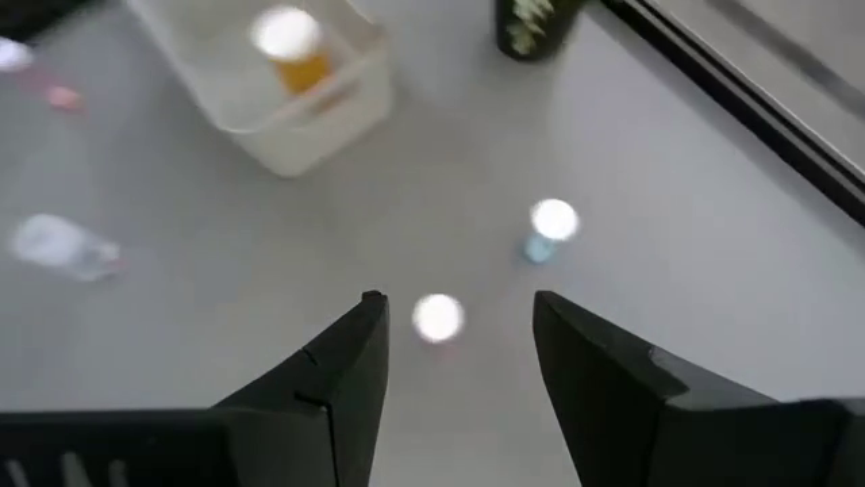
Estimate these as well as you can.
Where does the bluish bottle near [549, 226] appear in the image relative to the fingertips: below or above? Above
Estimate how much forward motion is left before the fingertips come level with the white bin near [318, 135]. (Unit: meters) 0.233 m
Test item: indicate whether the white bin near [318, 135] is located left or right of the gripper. Left
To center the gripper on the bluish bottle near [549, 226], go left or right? Right
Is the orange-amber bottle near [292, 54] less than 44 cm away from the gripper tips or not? Yes
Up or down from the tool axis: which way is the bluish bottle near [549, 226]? Down
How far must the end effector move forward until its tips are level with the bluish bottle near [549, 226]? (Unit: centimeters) 14.9 cm
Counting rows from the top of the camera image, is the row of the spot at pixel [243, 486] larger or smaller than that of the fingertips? Larger
